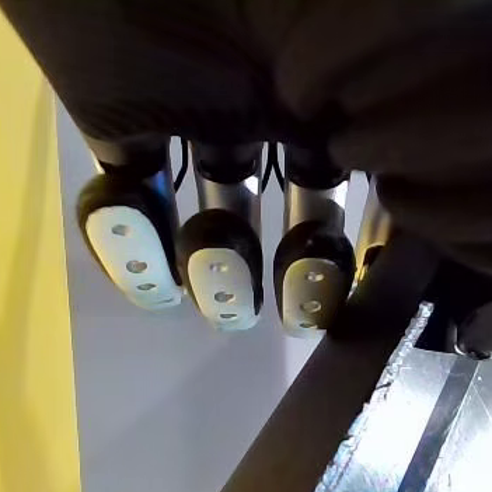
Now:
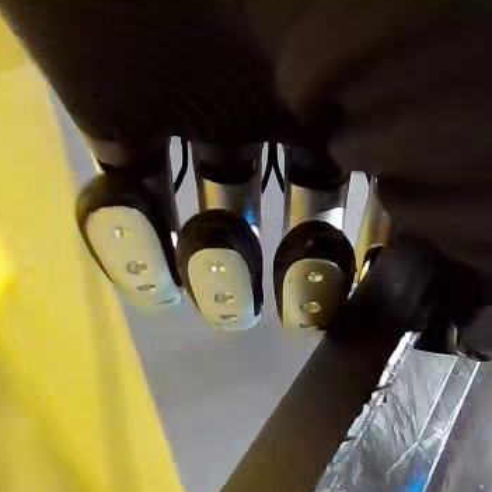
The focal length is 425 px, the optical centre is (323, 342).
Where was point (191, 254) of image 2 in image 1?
on the gripper
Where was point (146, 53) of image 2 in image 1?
on the gripper
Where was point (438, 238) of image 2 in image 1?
on the gripper
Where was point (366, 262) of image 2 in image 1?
on the gripper
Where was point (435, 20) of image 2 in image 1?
on the gripper
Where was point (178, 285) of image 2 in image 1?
on the gripper
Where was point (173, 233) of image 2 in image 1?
on the gripper
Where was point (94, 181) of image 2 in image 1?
on the gripper
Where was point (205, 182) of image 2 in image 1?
on the gripper
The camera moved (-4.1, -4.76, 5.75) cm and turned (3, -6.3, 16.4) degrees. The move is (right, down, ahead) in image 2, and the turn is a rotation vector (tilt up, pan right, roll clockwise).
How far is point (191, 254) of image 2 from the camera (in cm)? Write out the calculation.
Same point in image 1: it moves with the camera, so can't triangulate
Estimated depth ≈ 10.1 cm
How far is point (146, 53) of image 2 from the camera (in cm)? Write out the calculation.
Same point in image 1: it moves with the camera, so can't triangulate
Estimated depth ≈ 6.2 cm
